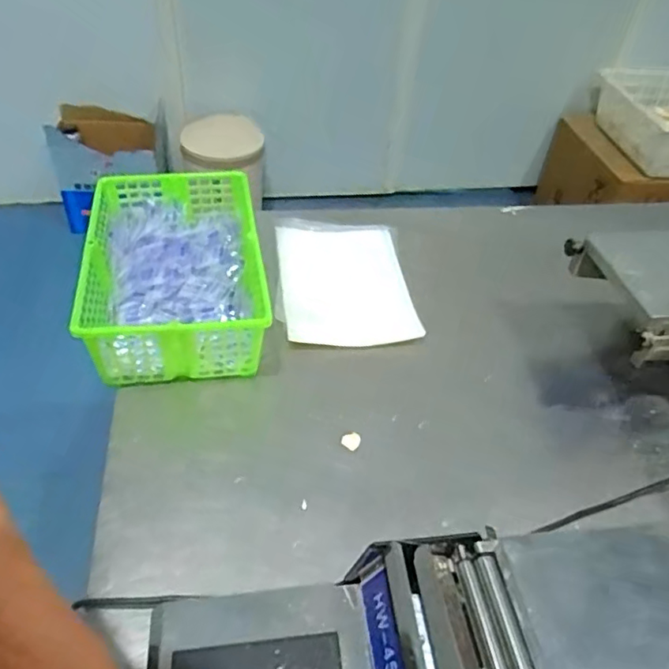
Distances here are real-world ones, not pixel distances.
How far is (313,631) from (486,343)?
1.612 feet

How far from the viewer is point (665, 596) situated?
0.44 m

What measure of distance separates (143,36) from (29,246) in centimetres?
87.6

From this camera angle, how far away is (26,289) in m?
2.13

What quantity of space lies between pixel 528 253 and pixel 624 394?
0.894 feet

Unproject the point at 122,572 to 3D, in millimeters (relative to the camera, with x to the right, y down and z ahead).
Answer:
(-195, 219, 536)

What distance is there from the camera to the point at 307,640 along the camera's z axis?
441 mm

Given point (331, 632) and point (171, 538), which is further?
point (171, 538)

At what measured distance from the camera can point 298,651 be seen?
0.43 metres

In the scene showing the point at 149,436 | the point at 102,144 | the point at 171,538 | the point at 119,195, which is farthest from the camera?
the point at 102,144

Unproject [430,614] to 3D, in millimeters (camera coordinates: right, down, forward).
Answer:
(71, 205, 427)

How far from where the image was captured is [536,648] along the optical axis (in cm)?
40.6

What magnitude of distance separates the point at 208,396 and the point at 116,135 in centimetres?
157.9

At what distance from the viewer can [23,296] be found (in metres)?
2.11

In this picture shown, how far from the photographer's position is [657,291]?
2.140 feet

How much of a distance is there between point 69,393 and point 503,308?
1603 millimetres

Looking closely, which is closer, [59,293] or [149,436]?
[149,436]

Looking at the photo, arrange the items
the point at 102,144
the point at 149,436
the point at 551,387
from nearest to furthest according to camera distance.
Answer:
1. the point at 149,436
2. the point at 551,387
3. the point at 102,144

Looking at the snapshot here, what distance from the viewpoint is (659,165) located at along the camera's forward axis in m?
2.05

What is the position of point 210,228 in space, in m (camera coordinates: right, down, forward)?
(-0.181, -0.154, 0.848)

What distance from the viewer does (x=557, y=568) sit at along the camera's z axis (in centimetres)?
45.4

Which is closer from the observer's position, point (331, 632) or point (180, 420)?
point (331, 632)

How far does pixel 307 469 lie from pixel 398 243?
45.1 centimetres
